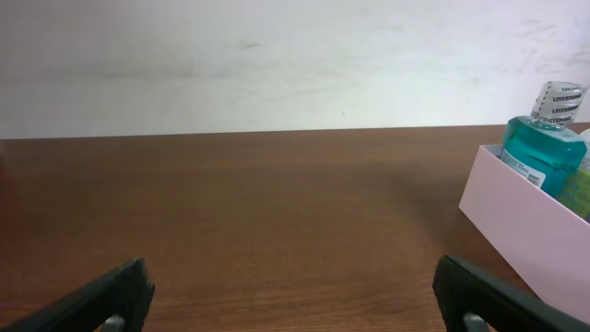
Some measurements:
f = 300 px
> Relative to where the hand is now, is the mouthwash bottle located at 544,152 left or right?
Right.
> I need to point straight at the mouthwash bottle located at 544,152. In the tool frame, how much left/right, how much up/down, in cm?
Right: 24.0 cm; down: 4.1 cm.
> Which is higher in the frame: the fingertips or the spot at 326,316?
The fingertips.
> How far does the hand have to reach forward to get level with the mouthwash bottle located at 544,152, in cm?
About 19.2 cm.
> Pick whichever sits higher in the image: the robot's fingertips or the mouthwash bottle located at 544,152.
The mouthwash bottle located at 544,152.
